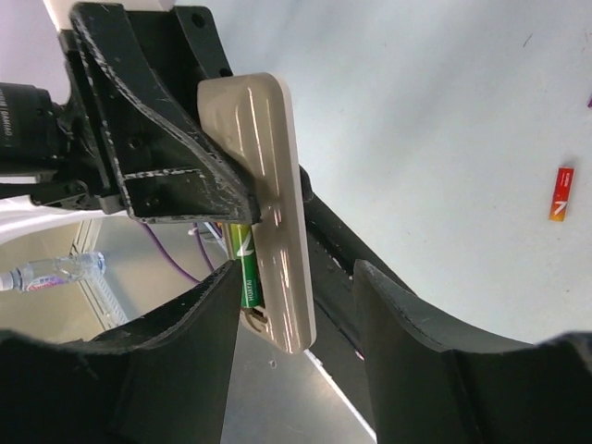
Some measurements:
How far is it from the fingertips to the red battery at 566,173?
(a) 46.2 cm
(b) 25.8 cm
(b)
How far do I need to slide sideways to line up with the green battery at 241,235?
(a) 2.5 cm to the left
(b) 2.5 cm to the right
(a)
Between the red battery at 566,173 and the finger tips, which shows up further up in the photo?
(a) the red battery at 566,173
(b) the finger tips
(a)
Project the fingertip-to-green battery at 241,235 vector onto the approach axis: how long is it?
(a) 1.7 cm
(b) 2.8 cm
(a)
